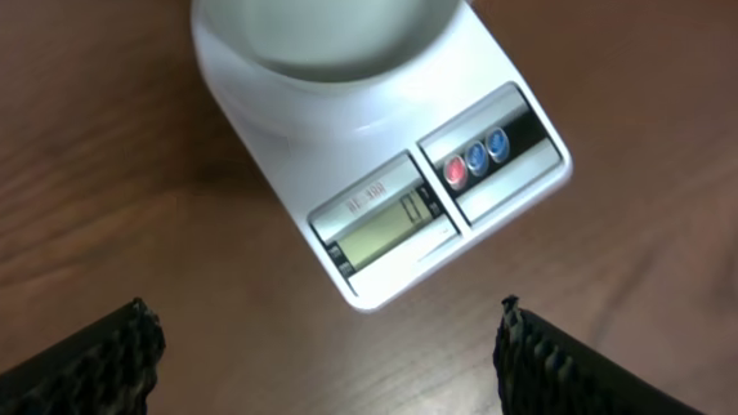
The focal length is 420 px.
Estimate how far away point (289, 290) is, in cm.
24.2
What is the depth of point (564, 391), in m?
0.07
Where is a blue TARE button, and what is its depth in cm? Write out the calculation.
Location: (496, 139)
Opposite edges: (493, 130), (503, 160)
Span in the image = √((503 - 493)² + (160 - 130)²) = 32 px
True span ≈ 1.7 cm
Depth = focal length × true span / span in the image = 420 × 1.7 / 32 = 22.3 cm
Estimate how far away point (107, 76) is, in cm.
25.9
